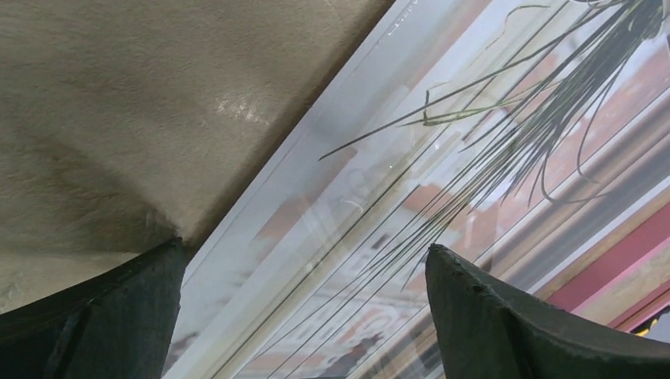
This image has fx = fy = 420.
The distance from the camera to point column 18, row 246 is 4.7 in.
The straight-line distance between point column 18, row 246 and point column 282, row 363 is 6.2 in.
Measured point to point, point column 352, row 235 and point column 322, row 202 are 1.2 in apart.
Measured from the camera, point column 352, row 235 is 7.2 in away.
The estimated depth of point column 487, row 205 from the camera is 8.5 in.
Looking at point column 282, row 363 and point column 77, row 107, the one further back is point column 282, row 363.
